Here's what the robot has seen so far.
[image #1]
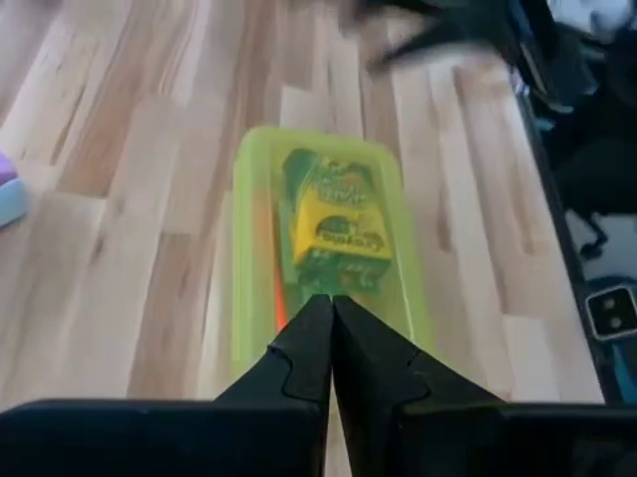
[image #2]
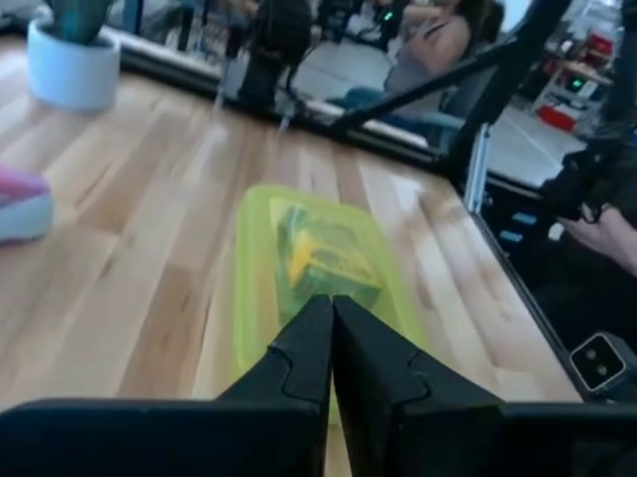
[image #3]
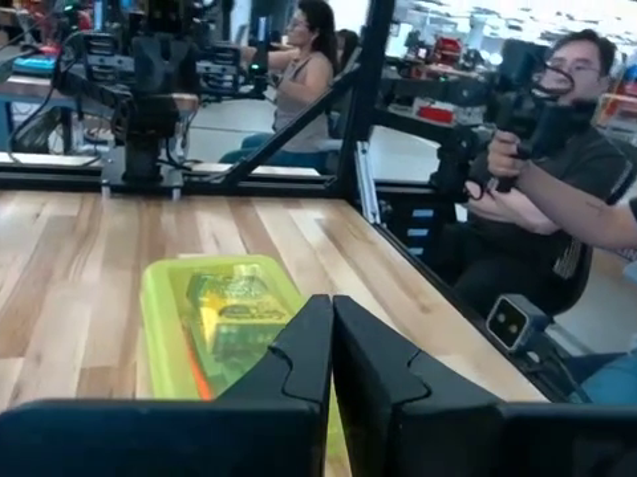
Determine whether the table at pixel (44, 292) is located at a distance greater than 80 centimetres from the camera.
no
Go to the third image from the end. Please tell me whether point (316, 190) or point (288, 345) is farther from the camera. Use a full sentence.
Between point (288, 345) and point (316, 190), the one that lies farther from the camera is point (316, 190).
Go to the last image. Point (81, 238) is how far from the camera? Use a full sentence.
Judging by eye, point (81, 238) is 54.5 centimetres from the camera.
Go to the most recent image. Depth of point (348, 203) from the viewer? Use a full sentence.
Looking through the camera, point (348, 203) is about 84.1 centimetres away.
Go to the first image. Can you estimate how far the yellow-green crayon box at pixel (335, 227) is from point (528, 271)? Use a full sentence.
The direct distance between point (528, 271) and the yellow-green crayon box at pixel (335, 227) works out to 24.3 centimetres.
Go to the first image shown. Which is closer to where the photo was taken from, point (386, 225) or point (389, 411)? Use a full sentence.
Checking point (386, 225) against point (389, 411), the one with less depth is point (389, 411).
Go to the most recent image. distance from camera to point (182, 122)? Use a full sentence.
The depth of point (182, 122) is 69.3 centimetres.
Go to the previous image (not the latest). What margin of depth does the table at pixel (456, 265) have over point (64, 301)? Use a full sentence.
Measured from the camera, the table at pixel (456, 265) sits behind point (64, 301) by 25.5 centimetres.
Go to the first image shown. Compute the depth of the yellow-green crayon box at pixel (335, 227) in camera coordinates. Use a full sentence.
Along the camera's viewing axis, the yellow-green crayon box at pixel (335, 227) is 33.4 centimetres out.
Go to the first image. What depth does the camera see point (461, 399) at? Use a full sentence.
Point (461, 399) sits 5.9 centimetres from the camera.
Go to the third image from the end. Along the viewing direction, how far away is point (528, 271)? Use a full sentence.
Relative to the camera, point (528, 271) sits at a depth of 45.6 centimetres.
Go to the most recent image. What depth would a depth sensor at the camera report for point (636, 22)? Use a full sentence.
The camera depth at point (636, 22) is 354.5 centimetres.
